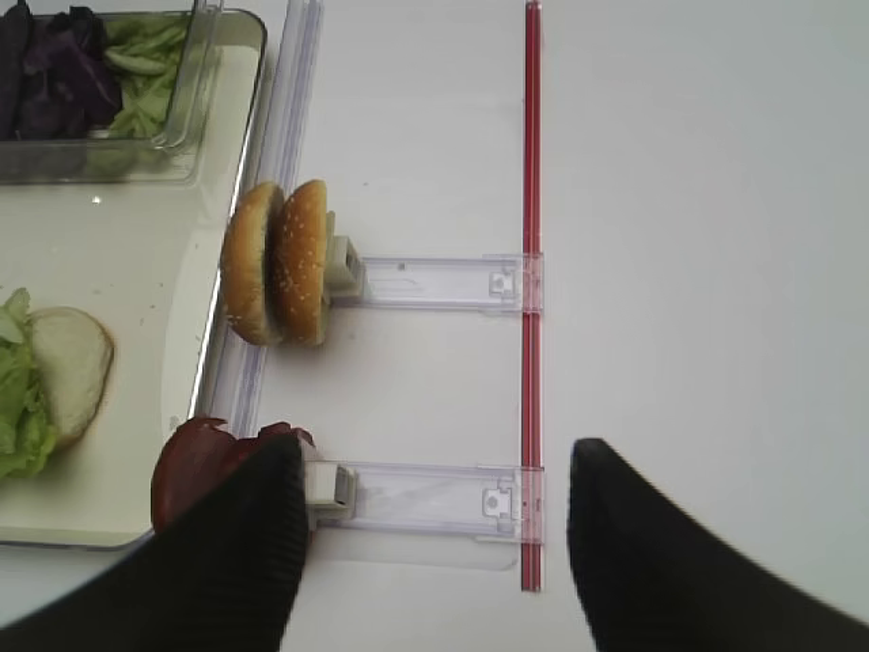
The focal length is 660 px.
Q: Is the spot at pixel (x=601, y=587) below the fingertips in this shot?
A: Yes
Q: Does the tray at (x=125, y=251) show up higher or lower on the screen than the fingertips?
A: Higher
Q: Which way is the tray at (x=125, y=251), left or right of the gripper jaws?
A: Left
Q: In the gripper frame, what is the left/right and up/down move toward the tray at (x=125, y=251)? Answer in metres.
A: Left 0.200 metres, down 0.052 metres
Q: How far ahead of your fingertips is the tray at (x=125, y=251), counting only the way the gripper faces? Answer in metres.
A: About 0.315 metres
